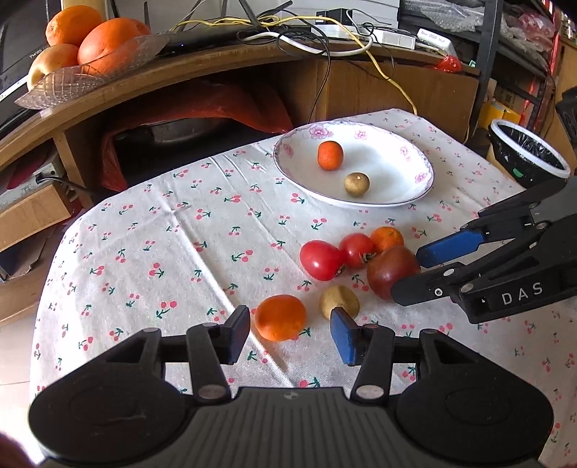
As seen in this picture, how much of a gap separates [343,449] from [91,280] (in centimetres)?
25.3

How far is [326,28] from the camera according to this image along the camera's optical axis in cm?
43.7

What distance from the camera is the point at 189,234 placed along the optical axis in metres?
0.24

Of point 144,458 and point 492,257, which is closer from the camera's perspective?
point 144,458

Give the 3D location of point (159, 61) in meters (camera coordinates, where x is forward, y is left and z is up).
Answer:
(0.275, 0.182, 0.266)

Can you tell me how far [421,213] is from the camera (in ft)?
0.87

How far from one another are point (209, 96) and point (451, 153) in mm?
397

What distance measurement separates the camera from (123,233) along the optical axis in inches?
9.50

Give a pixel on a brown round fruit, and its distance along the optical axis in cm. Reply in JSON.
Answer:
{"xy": [356, 184], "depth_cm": 25.6}

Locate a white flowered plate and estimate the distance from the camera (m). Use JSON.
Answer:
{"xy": [382, 162], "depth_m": 0.318}

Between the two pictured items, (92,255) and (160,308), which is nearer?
(160,308)

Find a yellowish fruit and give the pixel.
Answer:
(339, 300)

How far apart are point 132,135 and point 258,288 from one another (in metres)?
0.32

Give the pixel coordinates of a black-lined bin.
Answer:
[526,158]

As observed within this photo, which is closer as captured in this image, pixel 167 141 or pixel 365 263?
pixel 365 263

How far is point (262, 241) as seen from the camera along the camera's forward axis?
24.0 cm

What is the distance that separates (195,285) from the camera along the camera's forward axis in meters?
0.20

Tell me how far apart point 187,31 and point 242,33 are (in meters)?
0.14

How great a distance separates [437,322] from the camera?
183mm

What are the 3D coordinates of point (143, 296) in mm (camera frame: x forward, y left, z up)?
(195, 120, -38)

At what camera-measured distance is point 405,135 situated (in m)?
0.38
